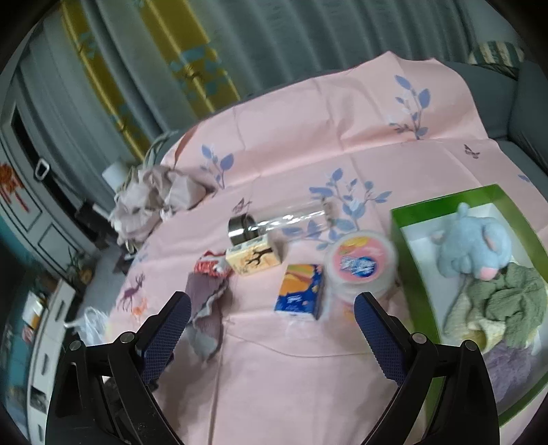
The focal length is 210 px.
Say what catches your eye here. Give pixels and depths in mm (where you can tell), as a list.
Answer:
- green knitted cloth (507,301)
- blue plush toy (469,246)
- pink-lidded tub (360,267): 157 mm
- glass bottle (274,223)
- cream carton (253,260): 318 mm
- green box (401,246): 203 mm

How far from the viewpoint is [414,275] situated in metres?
0.170

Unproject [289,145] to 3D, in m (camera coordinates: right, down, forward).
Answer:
(0.045, -0.232, 0.522)

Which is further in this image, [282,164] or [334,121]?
[282,164]

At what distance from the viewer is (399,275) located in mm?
228

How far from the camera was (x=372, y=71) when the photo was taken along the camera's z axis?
384mm

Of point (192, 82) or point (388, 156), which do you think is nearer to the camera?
point (388, 156)

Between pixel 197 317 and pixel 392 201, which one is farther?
pixel 392 201

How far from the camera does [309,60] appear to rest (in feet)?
2.198

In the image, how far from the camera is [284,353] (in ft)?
0.753

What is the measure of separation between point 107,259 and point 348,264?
2343mm

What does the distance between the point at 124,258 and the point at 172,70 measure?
1.364 meters

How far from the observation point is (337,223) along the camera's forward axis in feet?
1.117

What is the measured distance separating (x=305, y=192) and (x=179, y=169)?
0.419m

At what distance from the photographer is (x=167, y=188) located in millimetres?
580

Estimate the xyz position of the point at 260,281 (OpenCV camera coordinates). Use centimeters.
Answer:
(-1.8, 7.3, 32.2)

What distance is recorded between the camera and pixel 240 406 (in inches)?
7.61

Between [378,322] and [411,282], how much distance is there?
142 mm
